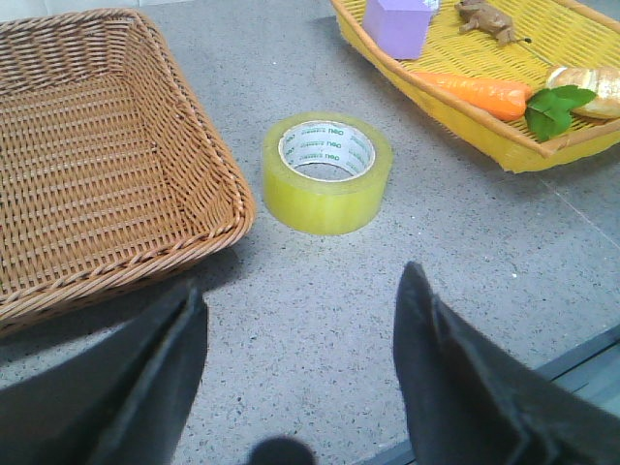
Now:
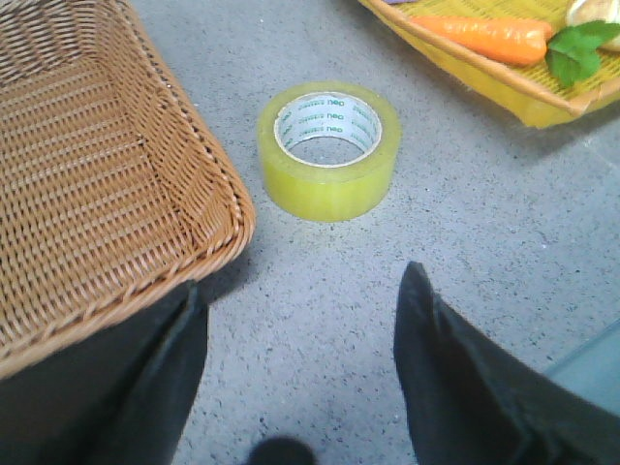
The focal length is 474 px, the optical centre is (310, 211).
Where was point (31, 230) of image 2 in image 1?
[43, 212]
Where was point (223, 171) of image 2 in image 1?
[230, 172]
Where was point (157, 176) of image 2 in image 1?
[166, 179]
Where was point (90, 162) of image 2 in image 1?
[105, 161]
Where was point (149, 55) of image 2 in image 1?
[173, 74]
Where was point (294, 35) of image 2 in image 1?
[302, 78]
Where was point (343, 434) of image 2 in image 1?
[316, 421]
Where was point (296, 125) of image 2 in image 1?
[298, 148]
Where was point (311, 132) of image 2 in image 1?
[311, 157]
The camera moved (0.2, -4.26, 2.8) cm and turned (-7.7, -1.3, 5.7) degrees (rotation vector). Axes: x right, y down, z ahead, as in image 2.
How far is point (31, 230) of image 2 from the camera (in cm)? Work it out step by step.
In image 1: (43, 212)
Lens distortion: small
With the camera's turn undone = (43, 212) rotated by (7.7, 1.3, -5.7) degrees = (54, 174)
Parallax in y = 174 - 230 = -56 px
Pixels from centre = 174 - 211 = -37 px
Depth = (focal length × move down - pixels from centre × move ahead) / parallax = (474 × (-4.26) - (-37) × 2.8) / (-56) = (-2019.24 - (-103.6)) / (-56) = -1915.64 / (-56) = 34.2 cm
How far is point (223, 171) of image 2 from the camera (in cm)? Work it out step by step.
In image 1: (230, 172)
Lens distortion: small
With the camera's turn undone = (230, 172) rotated by (7.7, 1.3, -5.7) degrees = (233, 115)
Parallax in y = 115 - 171 = -56 px
Pixels from centre = 115 - 211 = -96 px
Depth = (focal length × move down - pixels from centre × move ahead) / parallax = (474 × (-4.26) - (-96) × 2.8) / (-56) = (-2019.24 - (-268.8)) / (-56) = -1750.44 / (-56) = 31.3 cm
